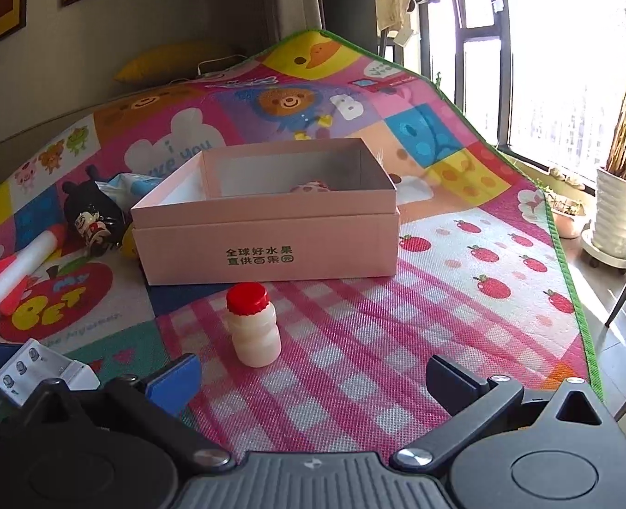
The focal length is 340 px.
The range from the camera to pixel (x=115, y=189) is 35 cm.
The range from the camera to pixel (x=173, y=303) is 24 cm.
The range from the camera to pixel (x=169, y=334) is 21 cm.
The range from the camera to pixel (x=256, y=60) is 71 cm.
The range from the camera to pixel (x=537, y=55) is 172 cm.
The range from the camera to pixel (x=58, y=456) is 4 cm.
